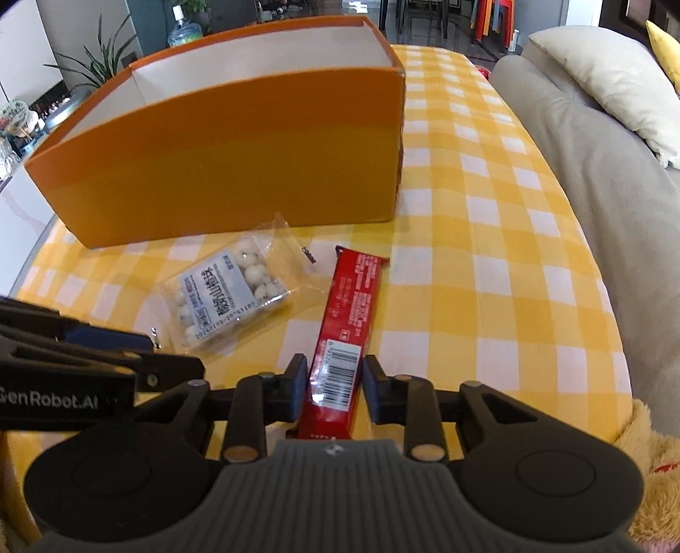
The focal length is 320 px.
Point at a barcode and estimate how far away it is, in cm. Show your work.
Position in the image: (341, 357)
Edge pixels: (330, 407), (344, 342)
Span in the image = sqrt((344 - 330)^2 + (407 - 342)^2) = 66 px
Actual span: about 3.0 cm
Distance = focal length * actual span / span in the image = 320 * 3.0 / 66 = 14.5 cm
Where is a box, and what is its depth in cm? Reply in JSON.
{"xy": [161, 154], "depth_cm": 16.7}
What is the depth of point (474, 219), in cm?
22.1
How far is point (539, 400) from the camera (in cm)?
14.6
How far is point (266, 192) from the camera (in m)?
0.201
